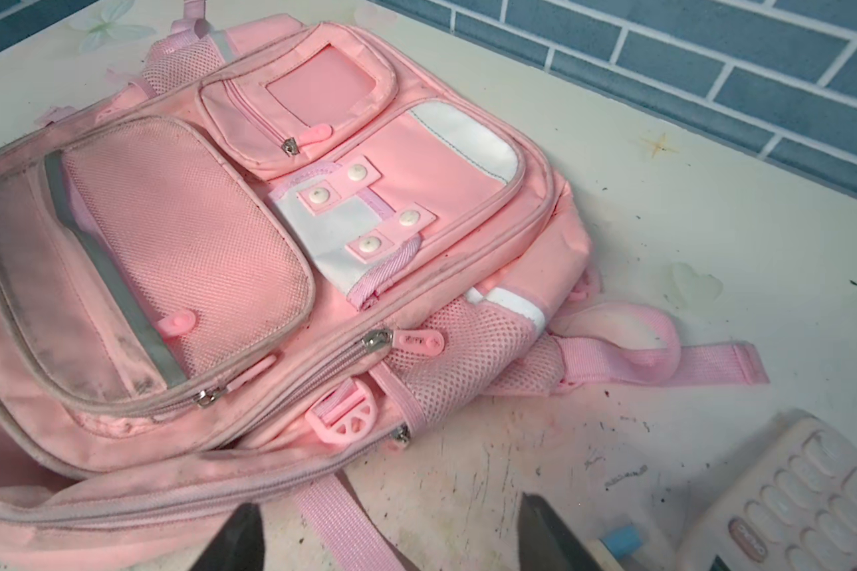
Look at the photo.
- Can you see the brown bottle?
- No.
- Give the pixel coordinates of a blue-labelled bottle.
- Not visible.
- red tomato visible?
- No.
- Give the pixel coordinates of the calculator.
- (x=854, y=531)
